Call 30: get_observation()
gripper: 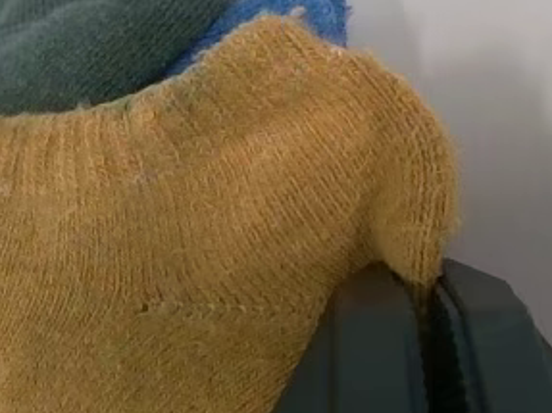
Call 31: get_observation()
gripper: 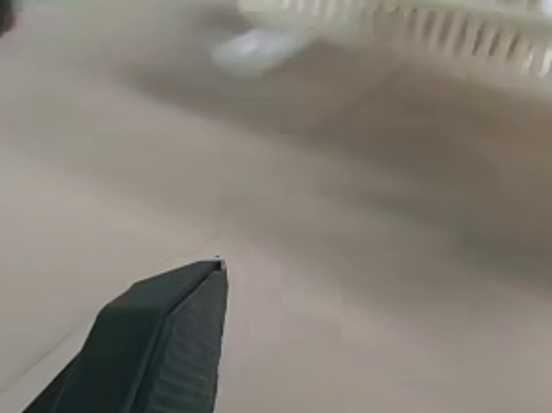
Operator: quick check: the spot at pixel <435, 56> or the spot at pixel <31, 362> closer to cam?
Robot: The spot at pixel <31, 362>
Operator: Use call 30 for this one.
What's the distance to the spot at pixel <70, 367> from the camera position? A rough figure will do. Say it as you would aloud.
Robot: One hundred three millimetres
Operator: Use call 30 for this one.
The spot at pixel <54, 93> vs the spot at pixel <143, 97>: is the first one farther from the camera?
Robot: Yep
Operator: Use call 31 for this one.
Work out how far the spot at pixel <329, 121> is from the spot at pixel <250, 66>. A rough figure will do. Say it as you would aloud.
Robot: Eighty-seven millimetres
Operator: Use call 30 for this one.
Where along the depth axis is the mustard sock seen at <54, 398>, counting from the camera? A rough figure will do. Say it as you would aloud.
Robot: One hundred two millimetres
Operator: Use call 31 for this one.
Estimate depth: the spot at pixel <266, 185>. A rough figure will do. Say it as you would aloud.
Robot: Four hundred eleven millimetres
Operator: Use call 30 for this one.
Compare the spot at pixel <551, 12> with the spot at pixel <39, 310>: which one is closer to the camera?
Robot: The spot at pixel <39, 310>
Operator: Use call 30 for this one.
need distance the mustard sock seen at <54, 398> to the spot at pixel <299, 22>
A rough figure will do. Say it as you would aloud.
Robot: Sixty-one millimetres
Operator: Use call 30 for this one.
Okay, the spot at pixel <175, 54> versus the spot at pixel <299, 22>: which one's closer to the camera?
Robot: The spot at pixel <299, 22>
